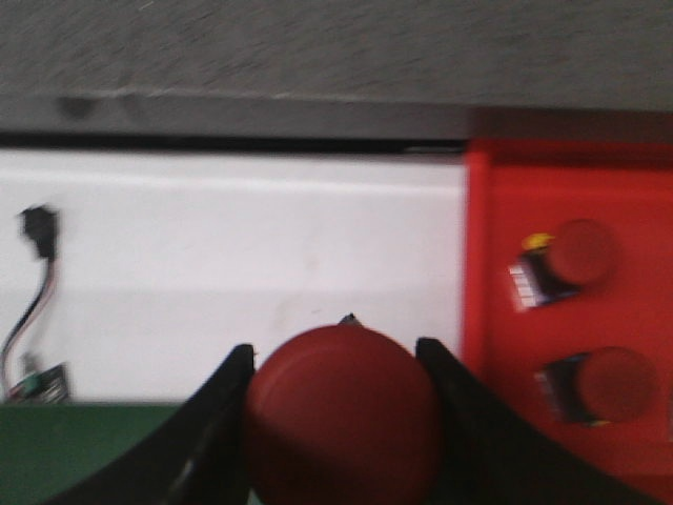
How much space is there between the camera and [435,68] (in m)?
0.30

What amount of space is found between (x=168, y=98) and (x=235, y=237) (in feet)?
0.37

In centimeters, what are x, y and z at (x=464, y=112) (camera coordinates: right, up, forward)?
(7.6, 7.5, 30.2)

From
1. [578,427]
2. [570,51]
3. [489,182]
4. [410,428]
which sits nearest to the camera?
[410,428]

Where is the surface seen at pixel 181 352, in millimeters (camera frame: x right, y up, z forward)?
(-104, -77, 358)

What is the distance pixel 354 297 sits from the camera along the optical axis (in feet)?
1.19

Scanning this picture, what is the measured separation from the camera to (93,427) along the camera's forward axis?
0.28m

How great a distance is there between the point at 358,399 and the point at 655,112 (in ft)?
0.93

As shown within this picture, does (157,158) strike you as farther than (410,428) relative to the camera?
Yes

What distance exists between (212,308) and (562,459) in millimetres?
318

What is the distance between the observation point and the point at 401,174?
15.24 inches

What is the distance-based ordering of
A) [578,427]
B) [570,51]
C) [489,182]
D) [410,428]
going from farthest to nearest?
1. [489,182]
2. [578,427]
3. [570,51]
4. [410,428]

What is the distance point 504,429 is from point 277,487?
37mm

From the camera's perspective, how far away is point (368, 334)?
94 mm

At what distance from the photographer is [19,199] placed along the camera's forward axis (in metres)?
0.40

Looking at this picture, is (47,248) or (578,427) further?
(47,248)

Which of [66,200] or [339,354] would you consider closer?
[339,354]

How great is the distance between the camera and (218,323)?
0.36 meters

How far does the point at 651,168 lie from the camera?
37.0cm

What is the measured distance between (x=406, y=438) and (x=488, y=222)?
30.4cm

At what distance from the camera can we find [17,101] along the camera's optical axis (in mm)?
323

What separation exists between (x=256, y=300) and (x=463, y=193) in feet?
0.55

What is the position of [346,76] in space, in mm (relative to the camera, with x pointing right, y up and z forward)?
(8, 96, 303)
